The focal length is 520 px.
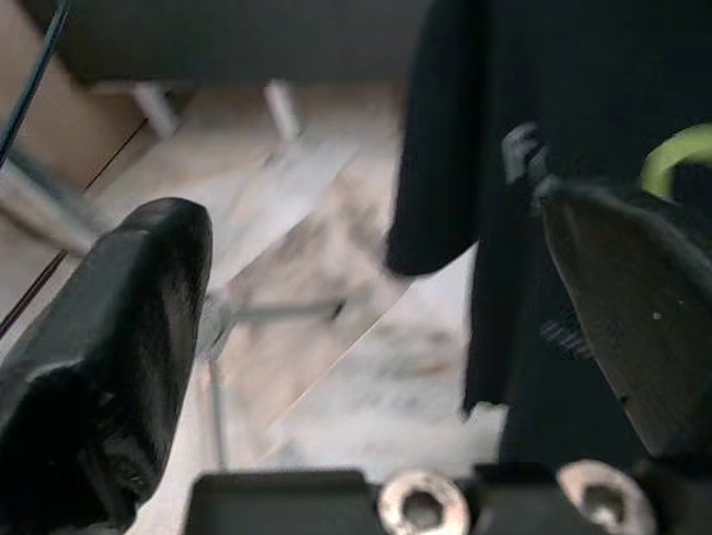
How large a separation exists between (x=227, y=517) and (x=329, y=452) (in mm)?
857

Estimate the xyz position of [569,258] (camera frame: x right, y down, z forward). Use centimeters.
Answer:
(3.9, -0.2, 9.4)

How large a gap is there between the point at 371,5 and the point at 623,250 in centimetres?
89.6

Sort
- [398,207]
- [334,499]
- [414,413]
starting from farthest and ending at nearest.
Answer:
1. [414,413]
2. [398,207]
3. [334,499]

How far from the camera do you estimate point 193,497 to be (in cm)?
4.6

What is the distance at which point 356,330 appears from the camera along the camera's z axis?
100.4 centimetres

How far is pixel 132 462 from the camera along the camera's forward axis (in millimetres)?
64

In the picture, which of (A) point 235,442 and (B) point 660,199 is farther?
(A) point 235,442

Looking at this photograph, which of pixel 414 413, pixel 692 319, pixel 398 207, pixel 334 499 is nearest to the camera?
pixel 334 499

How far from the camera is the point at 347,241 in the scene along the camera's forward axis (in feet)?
3.855

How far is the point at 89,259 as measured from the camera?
67 mm

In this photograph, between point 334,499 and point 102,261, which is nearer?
point 334,499

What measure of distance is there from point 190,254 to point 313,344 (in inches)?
36.77

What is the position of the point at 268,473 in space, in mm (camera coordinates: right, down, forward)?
(-8, 19, 47)

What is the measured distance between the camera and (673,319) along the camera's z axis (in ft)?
0.227

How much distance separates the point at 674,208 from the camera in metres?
0.074

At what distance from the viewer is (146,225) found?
0.075 meters

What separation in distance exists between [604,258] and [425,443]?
0.805 m

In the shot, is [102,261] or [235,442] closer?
[102,261]

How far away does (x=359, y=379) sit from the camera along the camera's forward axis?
0.932 metres

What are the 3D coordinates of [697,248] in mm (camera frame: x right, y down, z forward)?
(43, -2, 66)

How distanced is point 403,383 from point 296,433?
204 mm

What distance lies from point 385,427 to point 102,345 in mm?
850
